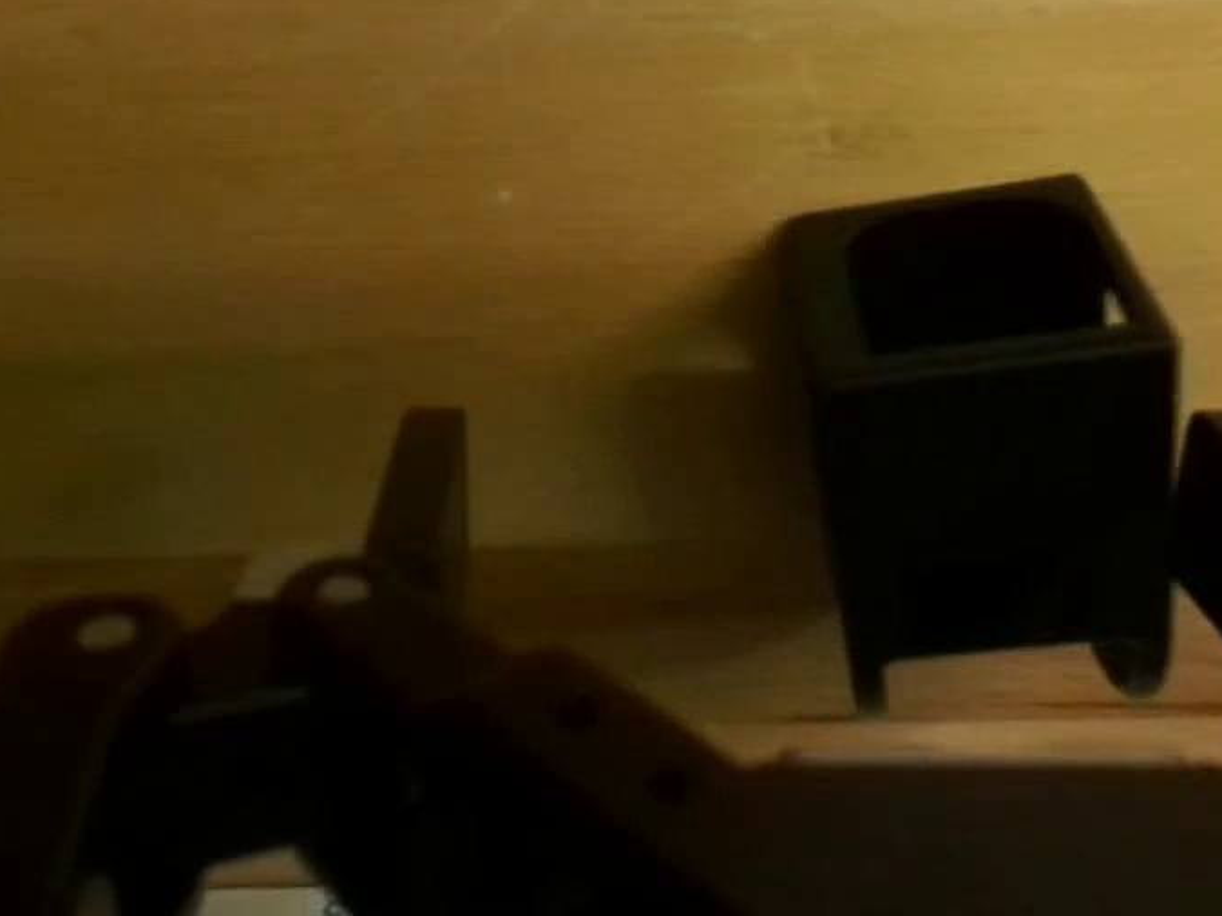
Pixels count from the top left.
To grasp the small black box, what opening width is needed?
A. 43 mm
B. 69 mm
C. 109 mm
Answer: A
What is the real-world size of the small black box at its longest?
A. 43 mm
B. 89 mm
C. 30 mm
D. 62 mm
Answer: D
